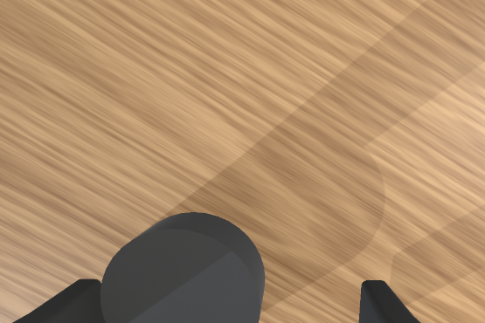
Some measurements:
tool tip to the cap:
2.2 cm
left/right shift for the spot at column 196, row 192:
Left: 1.3 cm
EE-frame delta to the spot at column 9, row 224:
Left: 8.7 cm, then up: 2.8 cm, then forward: 1.0 cm
wrist-cam fingertip alignment to the spot at column 446, row 208:
Right: 7.9 cm, then up: 3.6 cm
TCP vertical move in camera frame for the spot at column 196, row 192:
Up
the spot at column 196, row 192 camera distance:
12.0 cm
measured depth of the spot at column 446, row 208:
11.8 cm
